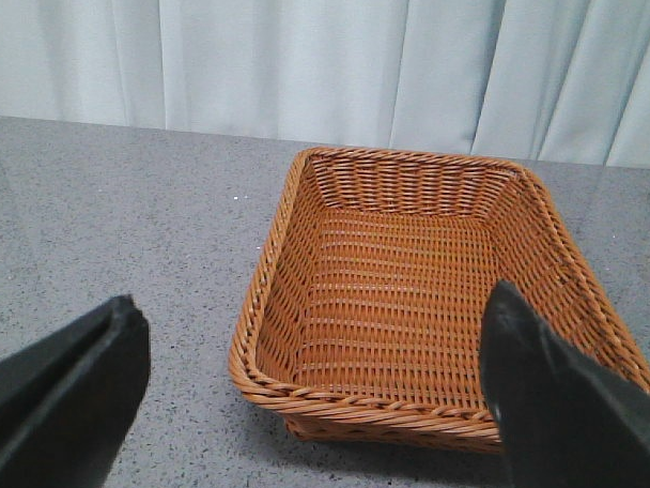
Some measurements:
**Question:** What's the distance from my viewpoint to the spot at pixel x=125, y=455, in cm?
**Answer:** Looks like 31.7cm.

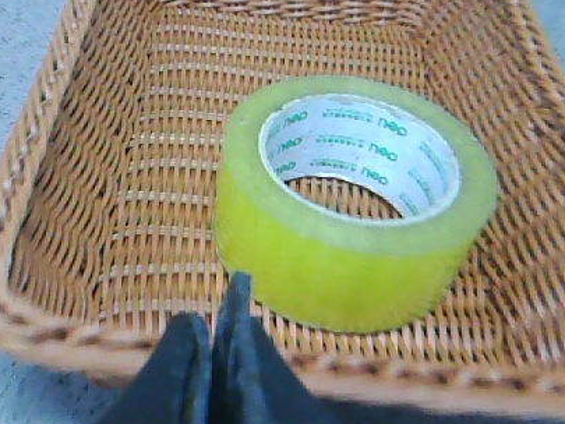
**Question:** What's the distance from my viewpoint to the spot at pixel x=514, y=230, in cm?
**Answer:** Looks like 31.8cm.

